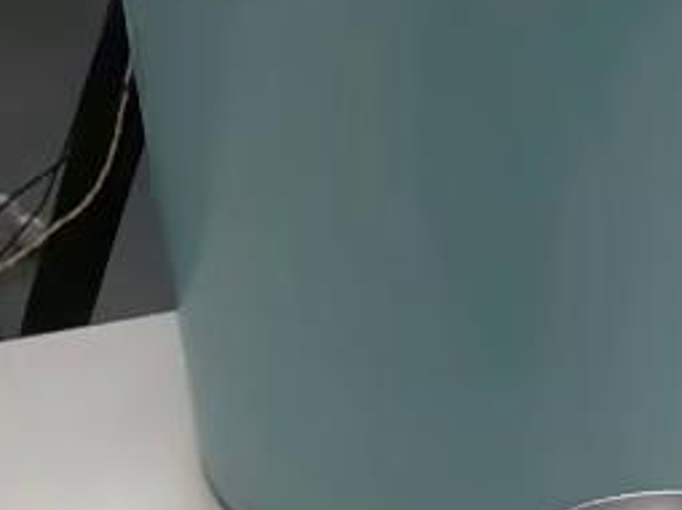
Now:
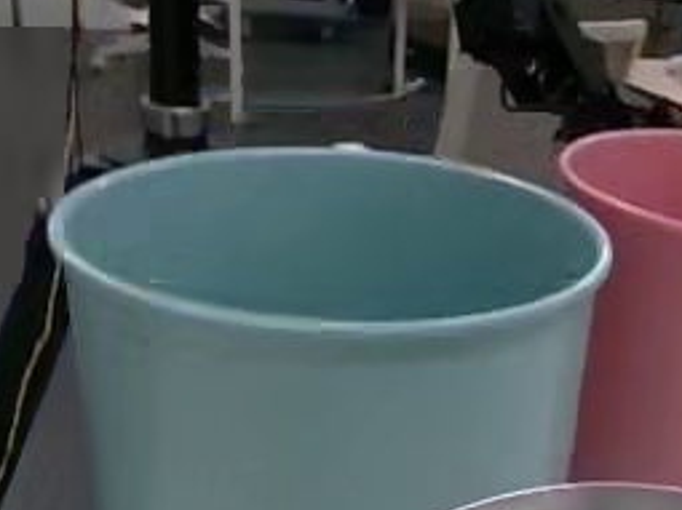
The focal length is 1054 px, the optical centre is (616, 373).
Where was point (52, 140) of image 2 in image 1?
out of view
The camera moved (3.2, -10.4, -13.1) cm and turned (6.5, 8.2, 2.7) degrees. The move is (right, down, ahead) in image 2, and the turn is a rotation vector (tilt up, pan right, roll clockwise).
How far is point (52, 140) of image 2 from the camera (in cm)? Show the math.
Match in image 1: out of view, so can't triangulate
Depth ≈ 409.6 cm
